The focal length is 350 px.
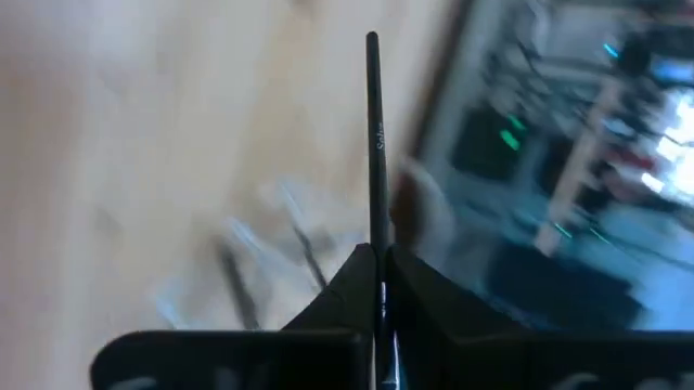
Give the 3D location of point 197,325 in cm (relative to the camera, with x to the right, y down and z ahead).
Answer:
(-11.0, 9.5, 25.5)

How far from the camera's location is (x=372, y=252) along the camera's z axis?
0.322 ft

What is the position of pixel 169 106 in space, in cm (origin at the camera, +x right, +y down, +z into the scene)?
(-9.7, -4.8, 18.8)

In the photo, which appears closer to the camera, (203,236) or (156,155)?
(156,155)

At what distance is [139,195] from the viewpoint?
19.2 cm

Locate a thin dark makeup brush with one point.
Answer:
[374, 153]

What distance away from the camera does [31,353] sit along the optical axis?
0.178m

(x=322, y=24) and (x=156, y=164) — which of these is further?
(x=322, y=24)

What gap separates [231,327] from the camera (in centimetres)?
28.3

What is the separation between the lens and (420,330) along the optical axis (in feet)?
0.234

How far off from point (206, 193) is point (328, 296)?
0.177m

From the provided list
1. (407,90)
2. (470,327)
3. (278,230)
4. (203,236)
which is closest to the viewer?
(470,327)

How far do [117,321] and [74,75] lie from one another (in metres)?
0.140

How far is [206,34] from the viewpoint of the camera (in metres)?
0.190

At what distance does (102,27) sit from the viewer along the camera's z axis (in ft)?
0.507

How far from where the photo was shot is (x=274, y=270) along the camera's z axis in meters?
0.300

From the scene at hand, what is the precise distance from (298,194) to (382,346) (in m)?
0.216

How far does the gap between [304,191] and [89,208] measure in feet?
0.499
